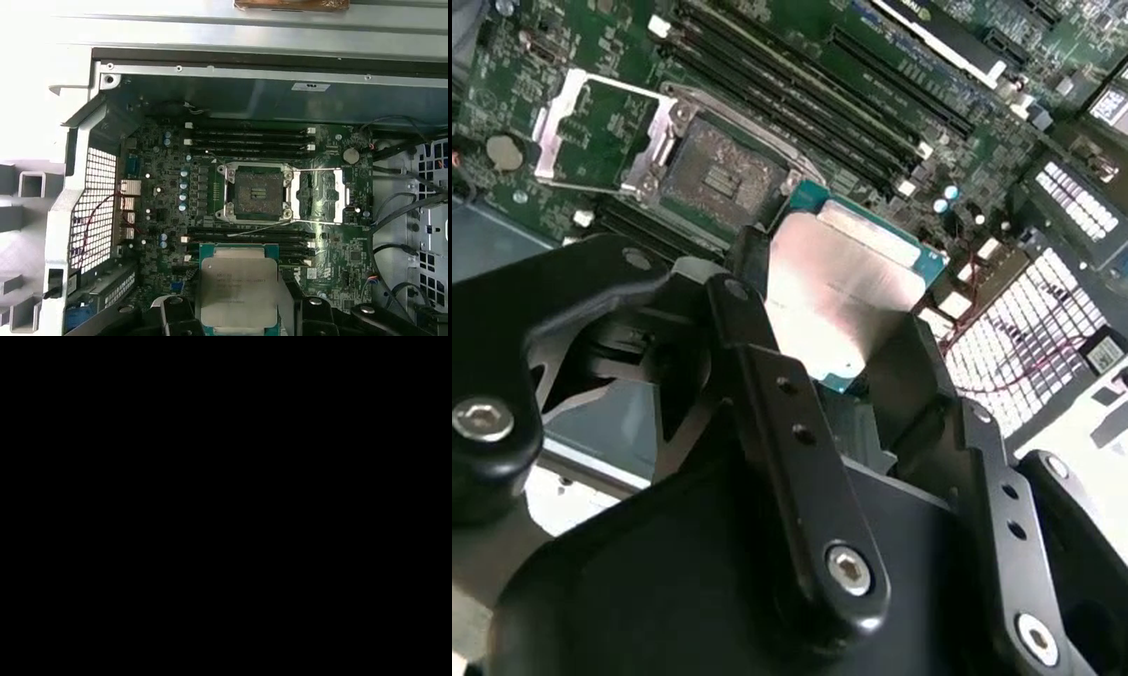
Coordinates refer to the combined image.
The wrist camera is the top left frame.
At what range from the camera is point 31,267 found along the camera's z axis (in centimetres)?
34.5

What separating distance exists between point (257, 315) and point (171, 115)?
246mm

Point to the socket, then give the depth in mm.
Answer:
[253, 192], 338 mm

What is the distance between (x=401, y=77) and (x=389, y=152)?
0.181m

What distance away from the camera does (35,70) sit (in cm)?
37.2

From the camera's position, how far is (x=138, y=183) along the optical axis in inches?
12.20

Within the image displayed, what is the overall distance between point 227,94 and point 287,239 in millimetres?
185

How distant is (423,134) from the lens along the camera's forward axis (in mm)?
342

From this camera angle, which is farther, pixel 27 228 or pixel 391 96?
pixel 27 228

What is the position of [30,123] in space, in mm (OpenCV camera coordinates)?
(-256, -63, 366)

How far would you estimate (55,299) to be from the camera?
0.185m

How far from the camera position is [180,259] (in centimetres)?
33.2

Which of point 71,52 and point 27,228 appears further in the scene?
point 27,228

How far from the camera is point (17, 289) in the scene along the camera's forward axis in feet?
1.122

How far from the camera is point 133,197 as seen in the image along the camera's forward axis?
31.1 cm

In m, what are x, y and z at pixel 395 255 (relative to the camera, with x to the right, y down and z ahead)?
(0.219, 0.107, 0.348)

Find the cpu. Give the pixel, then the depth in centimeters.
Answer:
(238, 289), 15.2 centimeters

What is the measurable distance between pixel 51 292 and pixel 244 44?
348mm

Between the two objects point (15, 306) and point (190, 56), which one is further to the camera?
point (15, 306)
